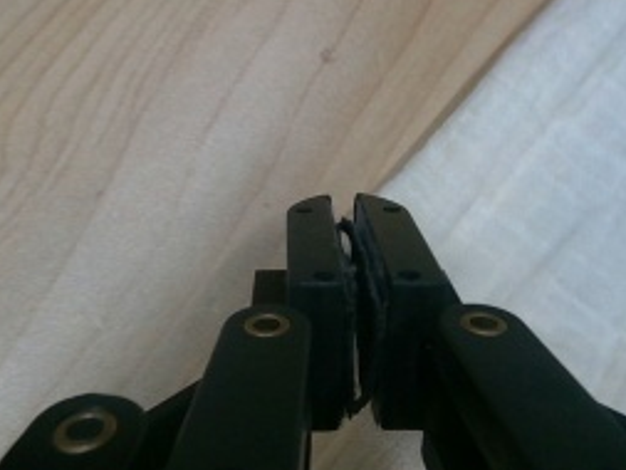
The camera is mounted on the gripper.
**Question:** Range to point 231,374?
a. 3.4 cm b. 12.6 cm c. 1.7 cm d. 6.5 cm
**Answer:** d.

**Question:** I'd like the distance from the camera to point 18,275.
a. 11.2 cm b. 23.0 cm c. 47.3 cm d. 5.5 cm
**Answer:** a.

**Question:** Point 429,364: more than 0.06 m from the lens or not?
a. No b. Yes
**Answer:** b.

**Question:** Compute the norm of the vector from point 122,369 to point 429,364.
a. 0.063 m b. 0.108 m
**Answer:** a.

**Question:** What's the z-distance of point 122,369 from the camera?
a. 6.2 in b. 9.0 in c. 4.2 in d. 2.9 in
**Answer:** c.

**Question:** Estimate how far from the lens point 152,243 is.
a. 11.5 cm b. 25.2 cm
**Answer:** a.

